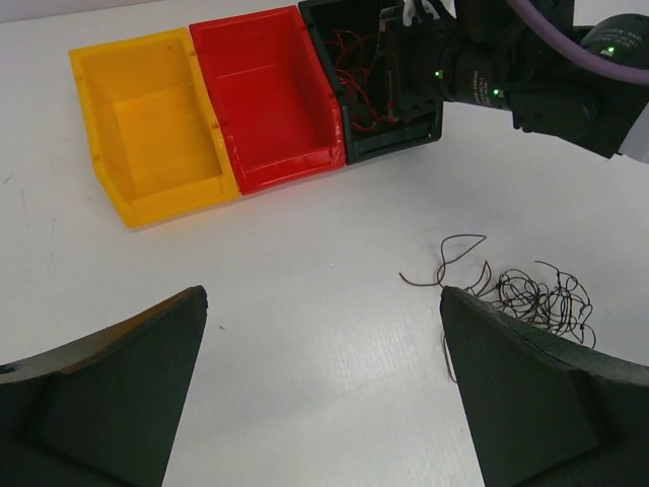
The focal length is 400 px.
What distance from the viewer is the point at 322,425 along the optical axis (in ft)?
1.291

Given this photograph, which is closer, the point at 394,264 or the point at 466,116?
the point at 394,264

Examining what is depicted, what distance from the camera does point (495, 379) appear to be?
0.337ft

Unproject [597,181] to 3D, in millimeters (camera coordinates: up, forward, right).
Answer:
(87, 495, 341)

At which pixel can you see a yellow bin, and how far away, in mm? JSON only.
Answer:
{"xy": [152, 132], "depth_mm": 457}

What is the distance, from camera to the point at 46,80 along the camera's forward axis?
0.463 metres

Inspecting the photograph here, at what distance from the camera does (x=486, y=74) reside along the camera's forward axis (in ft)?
0.968

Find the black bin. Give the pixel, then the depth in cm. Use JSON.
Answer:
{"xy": [395, 137], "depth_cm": 44.4}

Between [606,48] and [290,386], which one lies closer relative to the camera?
[606,48]

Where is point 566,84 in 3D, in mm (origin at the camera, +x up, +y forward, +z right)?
(105, 250, 152)

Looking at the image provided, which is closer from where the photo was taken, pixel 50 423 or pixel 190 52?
pixel 50 423

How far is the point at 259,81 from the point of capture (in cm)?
48.7

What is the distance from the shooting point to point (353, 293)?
1.413 feet

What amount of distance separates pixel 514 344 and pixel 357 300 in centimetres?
33.9

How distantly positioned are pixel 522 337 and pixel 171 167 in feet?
1.419

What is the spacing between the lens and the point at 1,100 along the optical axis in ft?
1.484

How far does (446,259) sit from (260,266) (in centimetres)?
20.9

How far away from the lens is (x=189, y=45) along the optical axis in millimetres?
409

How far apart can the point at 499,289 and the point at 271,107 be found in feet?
1.122
